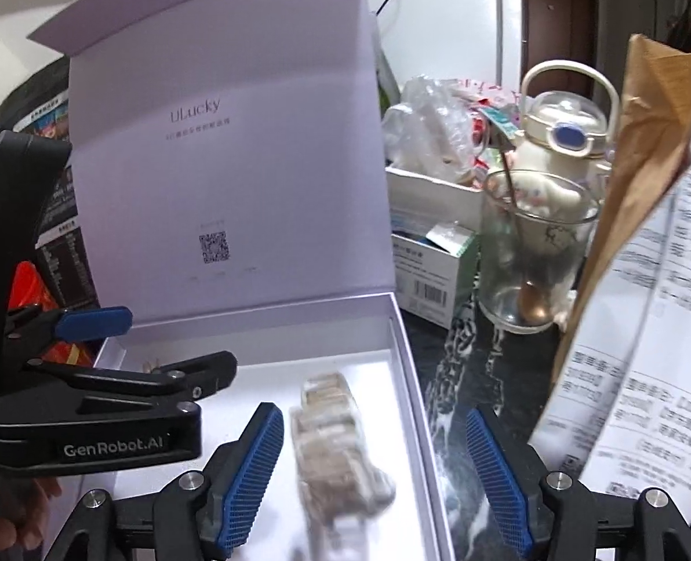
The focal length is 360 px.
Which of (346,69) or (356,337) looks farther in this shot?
(356,337)

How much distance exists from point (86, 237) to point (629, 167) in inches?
13.36

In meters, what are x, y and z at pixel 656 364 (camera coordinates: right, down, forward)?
(0.128, 0.031, 0.102)

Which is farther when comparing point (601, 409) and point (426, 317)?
point (426, 317)

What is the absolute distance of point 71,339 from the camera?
0.165 metres

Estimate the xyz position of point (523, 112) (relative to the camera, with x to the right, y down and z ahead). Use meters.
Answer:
(0.161, -0.162, 0.278)

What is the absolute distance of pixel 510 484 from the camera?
0.219ft

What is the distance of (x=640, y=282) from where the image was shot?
106 mm

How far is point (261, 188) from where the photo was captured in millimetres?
209

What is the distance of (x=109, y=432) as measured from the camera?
82mm

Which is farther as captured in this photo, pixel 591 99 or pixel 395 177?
pixel 591 99

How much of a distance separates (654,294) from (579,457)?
0.087 m

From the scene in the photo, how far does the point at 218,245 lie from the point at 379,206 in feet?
0.343

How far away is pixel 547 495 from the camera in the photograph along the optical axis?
6.0 cm

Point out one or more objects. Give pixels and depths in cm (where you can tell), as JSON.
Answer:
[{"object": "spoon", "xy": [533, 303], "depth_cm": 25.4}, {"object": "long receipt", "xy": [684, 324]}, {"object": "cream bottle", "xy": [563, 139], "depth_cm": 24.1}]

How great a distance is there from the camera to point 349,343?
254 millimetres

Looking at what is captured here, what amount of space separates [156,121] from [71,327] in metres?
0.138

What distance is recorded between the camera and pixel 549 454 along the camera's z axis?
0.460 ft
